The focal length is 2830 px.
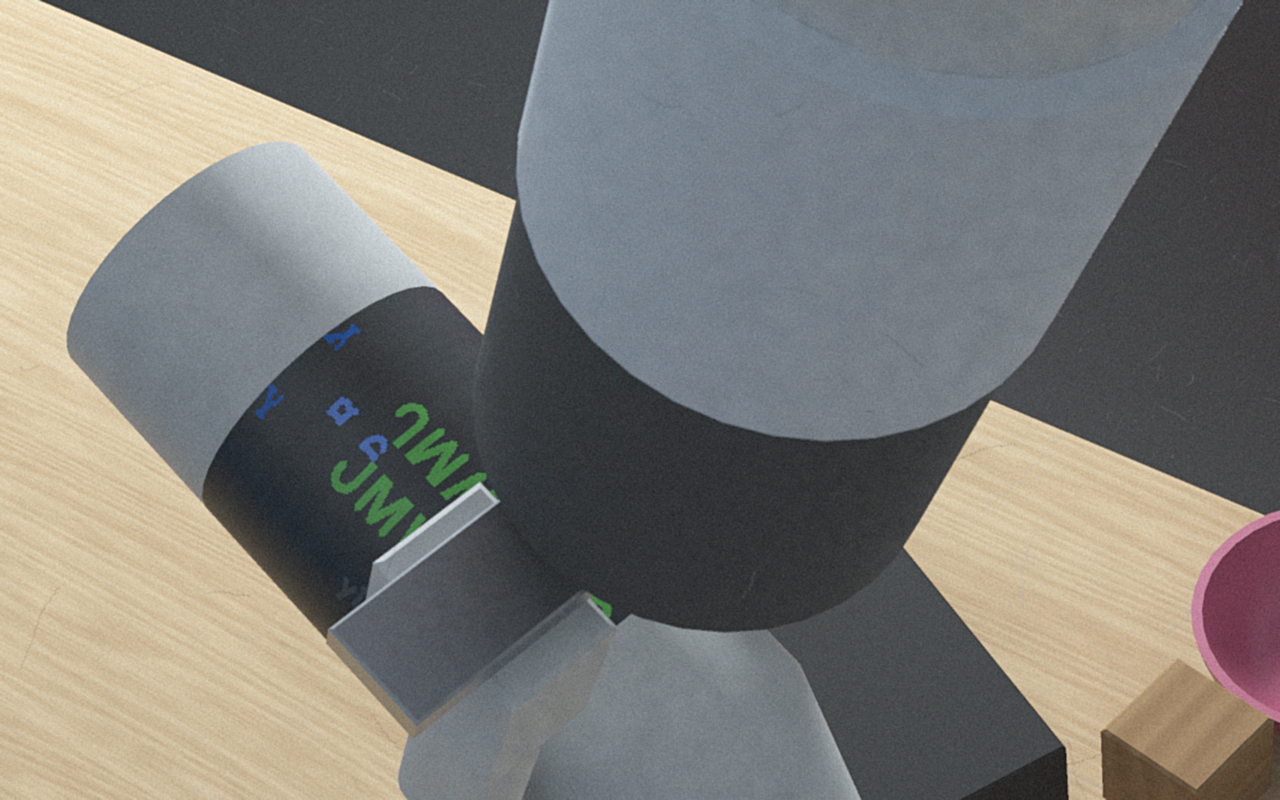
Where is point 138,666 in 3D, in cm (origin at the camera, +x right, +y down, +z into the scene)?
(-15.5, 8.2, 87.3)

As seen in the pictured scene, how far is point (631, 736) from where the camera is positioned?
1.584ft

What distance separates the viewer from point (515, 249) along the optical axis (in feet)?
1.220

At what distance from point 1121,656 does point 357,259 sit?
14.75 inches

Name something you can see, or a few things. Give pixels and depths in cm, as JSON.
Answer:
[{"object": "cube", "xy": [1187, 743], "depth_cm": 76.0}]

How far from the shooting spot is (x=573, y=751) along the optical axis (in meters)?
0.485

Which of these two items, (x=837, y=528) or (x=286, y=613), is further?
(x=286, y=613)

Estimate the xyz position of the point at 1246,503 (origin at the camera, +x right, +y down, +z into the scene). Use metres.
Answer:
(0.369, 0.063, 1.719)

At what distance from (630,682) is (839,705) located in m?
0.315

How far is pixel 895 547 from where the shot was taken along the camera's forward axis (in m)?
0.405

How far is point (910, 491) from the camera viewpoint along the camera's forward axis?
38.0 cm

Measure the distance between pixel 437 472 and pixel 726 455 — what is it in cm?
14.8

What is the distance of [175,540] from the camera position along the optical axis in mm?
907

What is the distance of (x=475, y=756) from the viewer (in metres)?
0.424

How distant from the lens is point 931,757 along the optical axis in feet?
2.546

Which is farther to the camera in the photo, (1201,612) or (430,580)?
(1201,612)

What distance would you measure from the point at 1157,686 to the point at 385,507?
1.113 feet

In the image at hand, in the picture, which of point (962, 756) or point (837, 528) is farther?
point (962, 756)
